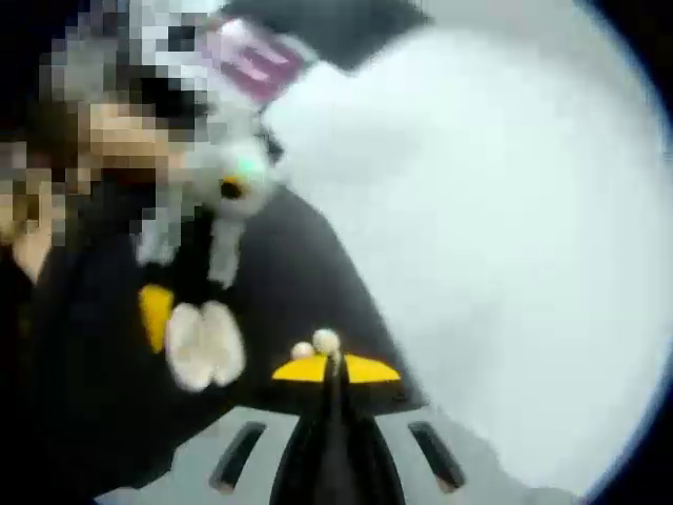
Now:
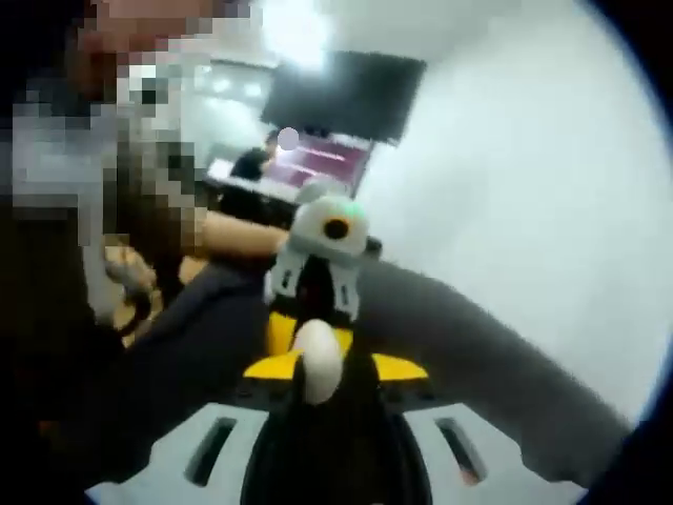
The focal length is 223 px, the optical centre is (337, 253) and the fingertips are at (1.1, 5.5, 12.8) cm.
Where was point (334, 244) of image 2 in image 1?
[232, 204]
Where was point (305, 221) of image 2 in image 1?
[204, 173]
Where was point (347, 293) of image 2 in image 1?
[227, 254]
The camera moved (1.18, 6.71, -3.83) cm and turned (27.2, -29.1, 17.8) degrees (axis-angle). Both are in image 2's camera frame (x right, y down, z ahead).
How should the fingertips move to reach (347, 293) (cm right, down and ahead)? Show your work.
Match in image 1: (227, 254)
Lens distortion: small
Without the rotation = (227, 254) rotated by (-27.2, 29.1, -17.8) degrees = (365, 382)
Shift in y = 382 - 293 = 89 px
Pixels from centre = 382 - 253 = 129 px
Depth = (focal length · move down - pixels from centre · move ahead) / shift = (223 · 6.71 - 129 · (-3.83)) / 89 = (1496.33 - (-494.07)) / 89 = 1990.4 / 89 = 22.4 cm
Right of the camera = (x - centre x) · depth / focal length = (347 - 337) · 22.4 / 223 = 1.0 cm
Down from the camera = (y - centre y) · depth / focal length = (293 - 253) · 22.4 / 223 = 4.0 cm
From the fingertips = (right, down, depth) - fingertips = (1.0, 4.0, 22.4) - (1.1, 5.5, 12.8) = (-0.1, -1.5, 9.6) cm
If I closed now, would that point be between the fingertips? no
